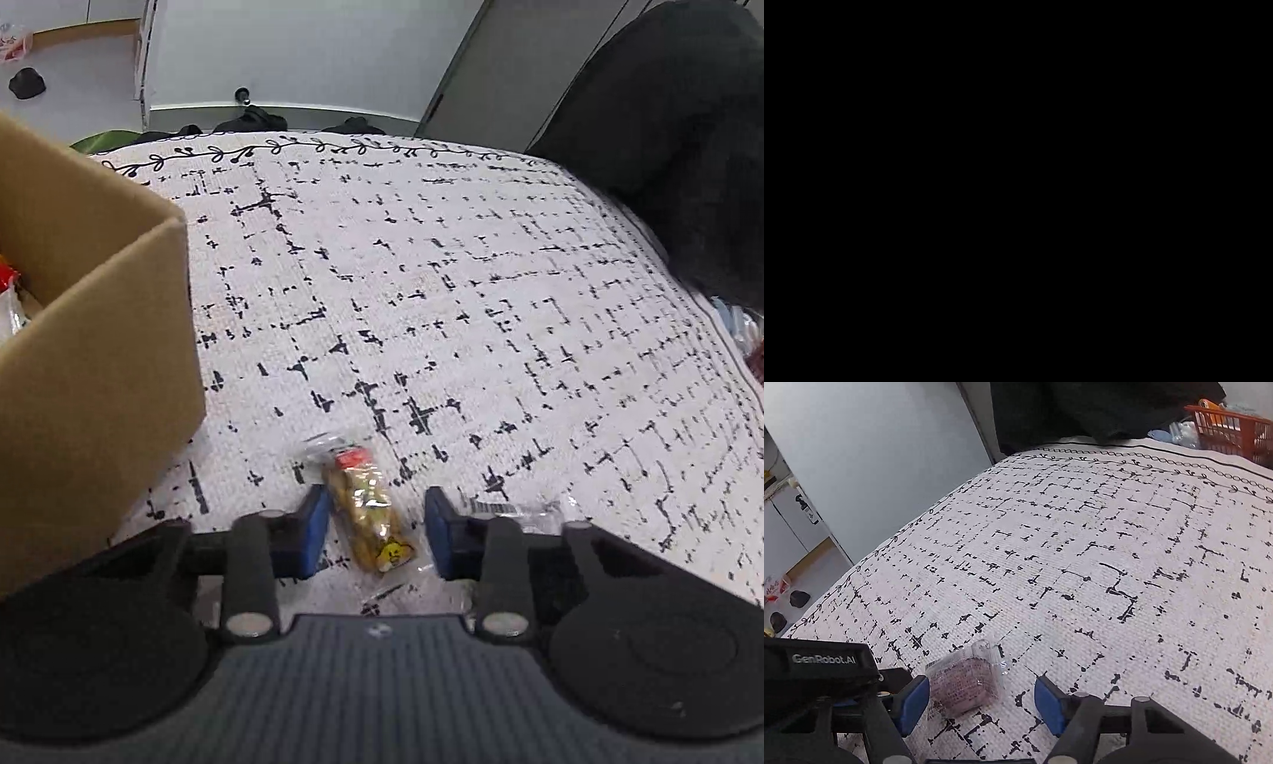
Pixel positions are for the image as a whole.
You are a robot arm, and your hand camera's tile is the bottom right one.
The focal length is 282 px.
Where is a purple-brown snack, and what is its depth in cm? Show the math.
Location: (964, 685)
Opposite edges: (955, 650), (977, 708)
Size in pixels = √((977 - 955)² + (708 - 650)²) = 62 px
Physical size ≈ 3.8 cm
Distance = focal length · physical size / size in pixels = 282 · 3.8 / 62 = 17.3 cm
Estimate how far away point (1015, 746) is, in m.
0.138
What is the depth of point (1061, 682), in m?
0.154
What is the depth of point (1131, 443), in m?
0.314
